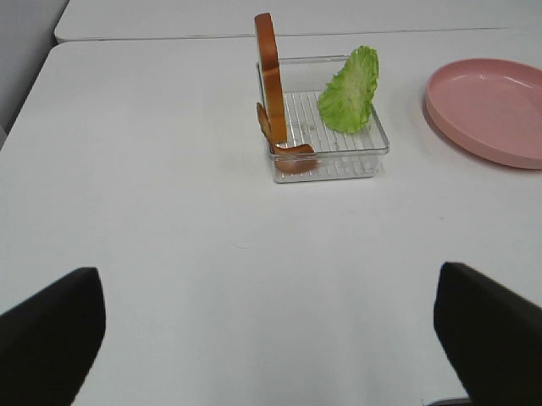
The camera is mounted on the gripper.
> Is the spot at (456,108) nearer the camera than the spot at (231,219), or is it the reverse?
The spot at (231,219).
> Please tell me the depth of the spot at (319,103) as seen from the camera. Roughly is fine.
Roughly 0.57 metres.
> Depth of the spot at (461,189) from the viewer? Roughly is fine.
Roughly 0.48 metres.
> The spot at (229,261) is how far from the camera? Roughly is fine.
Roughly 0.41 metres.
